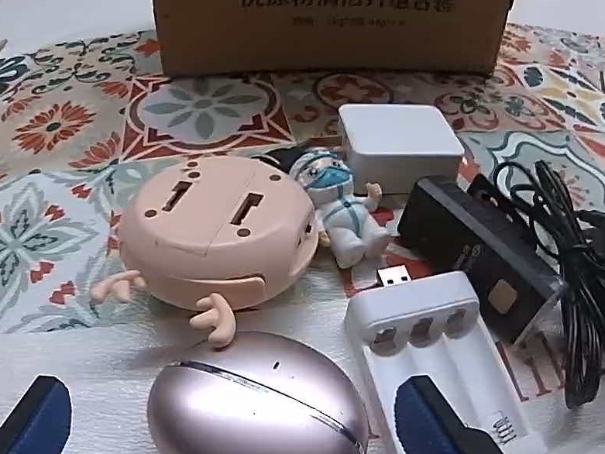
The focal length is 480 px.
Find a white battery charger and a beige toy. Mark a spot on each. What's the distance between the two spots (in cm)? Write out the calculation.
White battery charger: pixel (407, 328), depth: about 14.7 cm
Beige toy: pixel (214, 236), depth: about 14.6 cm
Difference in the image plane: about 6.9 cm
Depth difference = 14.7 - 14.6 = 0.1 cm
Total distance = sqrt(difference in the image plane^2 + depth difference^2) = sqrt(6.9^2 + 0.1^2) = 6.9 cm
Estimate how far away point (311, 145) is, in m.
0.235
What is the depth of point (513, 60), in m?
0.308
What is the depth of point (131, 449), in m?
0.139
